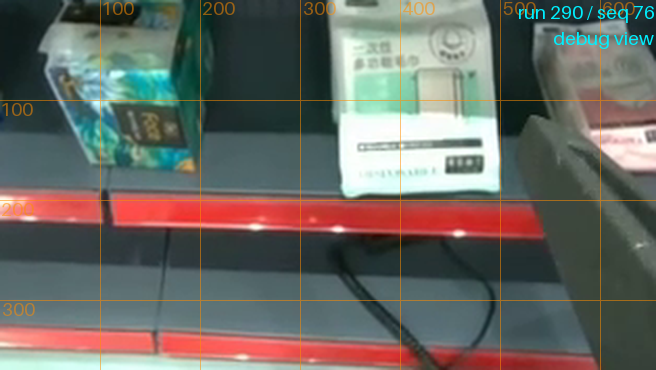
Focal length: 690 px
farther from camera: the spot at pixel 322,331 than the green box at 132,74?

Yes.

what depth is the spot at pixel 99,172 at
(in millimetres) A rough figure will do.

773 millimeters.

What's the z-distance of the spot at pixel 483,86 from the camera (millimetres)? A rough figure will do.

788 millimeters.

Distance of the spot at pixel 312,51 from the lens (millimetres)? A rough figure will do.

910 millimeters.

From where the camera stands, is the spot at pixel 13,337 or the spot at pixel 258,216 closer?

The spot at pixel 258,216.

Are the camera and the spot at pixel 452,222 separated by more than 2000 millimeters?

No.

